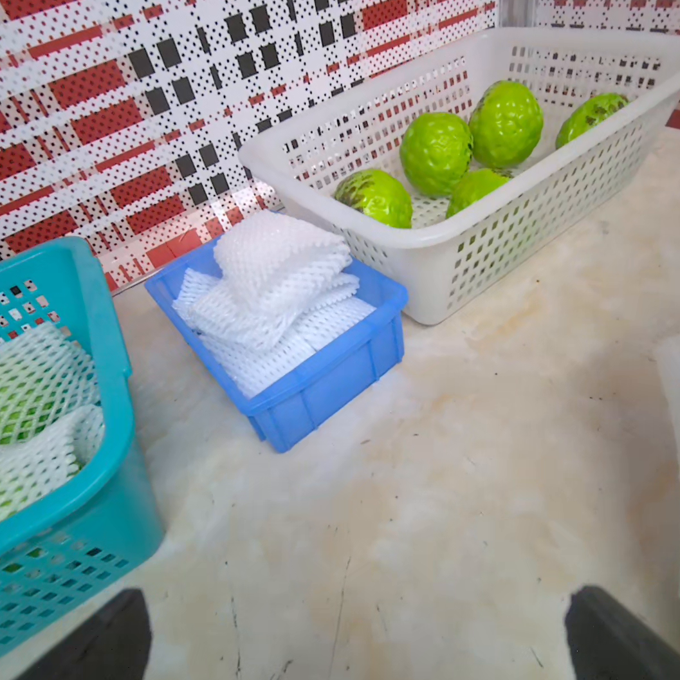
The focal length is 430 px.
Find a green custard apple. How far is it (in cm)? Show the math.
Position in the image: (507, 118)
Edges: (475, 108), (536, 145)
Span in the image = √((536 - 475)² + (145 - 108)²) = 71 px
Physical span ≈ 7.1 cm
Depth = focal length × physical span / span in the image = 430 × 7.1 / 71 = 43.0 cm
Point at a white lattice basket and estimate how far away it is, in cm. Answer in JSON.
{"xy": [447, 257], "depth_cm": 27.7}
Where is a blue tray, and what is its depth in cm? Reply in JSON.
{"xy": [340, 372], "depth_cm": 28.7}
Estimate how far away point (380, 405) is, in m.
0.307
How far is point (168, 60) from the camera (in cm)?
45.6
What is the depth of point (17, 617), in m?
0.220
